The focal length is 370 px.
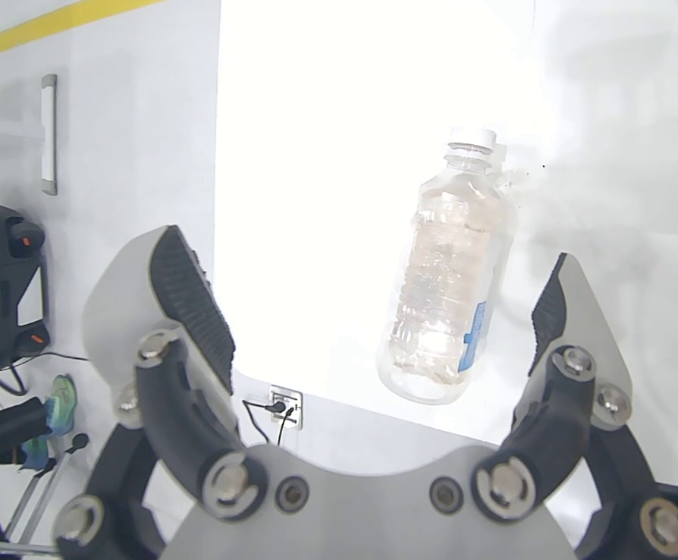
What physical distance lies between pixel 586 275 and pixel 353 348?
190 millimetres

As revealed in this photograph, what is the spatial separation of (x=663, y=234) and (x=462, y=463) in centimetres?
24.3

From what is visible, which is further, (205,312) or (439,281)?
(439,281)

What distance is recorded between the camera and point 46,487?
1.754m

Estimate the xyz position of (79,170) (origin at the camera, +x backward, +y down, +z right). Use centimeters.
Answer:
(-141.4, -42.1, -100.7)

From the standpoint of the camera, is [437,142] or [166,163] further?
[166,163]

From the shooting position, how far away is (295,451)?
1.159 metres

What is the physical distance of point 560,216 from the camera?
23.3 cm

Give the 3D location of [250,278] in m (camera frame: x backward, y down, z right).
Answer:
(-0.360, -0.002, -0.085)

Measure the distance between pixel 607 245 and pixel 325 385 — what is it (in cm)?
25.4

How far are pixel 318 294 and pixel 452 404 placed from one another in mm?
143

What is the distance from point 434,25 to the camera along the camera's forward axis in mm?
246

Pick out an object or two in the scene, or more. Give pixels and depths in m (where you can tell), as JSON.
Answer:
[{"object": "water bottle", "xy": [443, 266]}, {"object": "blue label", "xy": [475, 331], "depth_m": 0.238}, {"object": "white cap", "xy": [475, 136], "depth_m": 0.245}]

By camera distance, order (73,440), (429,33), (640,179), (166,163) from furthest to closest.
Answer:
(73,440) → (166,163) → (429,33) → (640,179)

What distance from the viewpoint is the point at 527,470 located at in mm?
62

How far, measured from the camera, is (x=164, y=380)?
0.084 m

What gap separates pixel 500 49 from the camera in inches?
9.02

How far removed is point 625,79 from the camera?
0.200 meters
